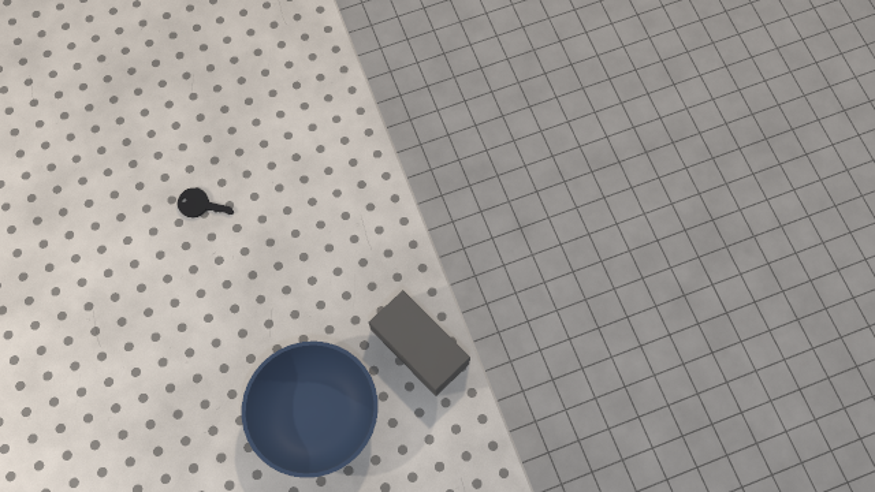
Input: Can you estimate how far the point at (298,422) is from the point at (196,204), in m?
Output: 0.194
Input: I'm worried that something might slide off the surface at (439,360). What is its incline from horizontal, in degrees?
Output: 0
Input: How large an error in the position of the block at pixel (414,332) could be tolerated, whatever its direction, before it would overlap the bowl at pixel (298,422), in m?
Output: 0.025
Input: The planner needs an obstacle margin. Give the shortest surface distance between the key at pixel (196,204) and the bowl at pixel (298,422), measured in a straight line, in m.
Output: 0.127
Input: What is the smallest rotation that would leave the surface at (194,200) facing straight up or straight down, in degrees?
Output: 0
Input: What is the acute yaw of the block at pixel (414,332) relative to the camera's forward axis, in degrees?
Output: 44
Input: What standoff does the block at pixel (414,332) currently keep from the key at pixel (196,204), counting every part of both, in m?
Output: 0.145
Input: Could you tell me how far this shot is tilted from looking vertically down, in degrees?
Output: 19
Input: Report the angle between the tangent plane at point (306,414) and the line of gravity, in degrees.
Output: 90
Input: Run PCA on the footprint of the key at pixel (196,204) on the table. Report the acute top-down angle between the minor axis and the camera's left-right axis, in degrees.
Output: 86
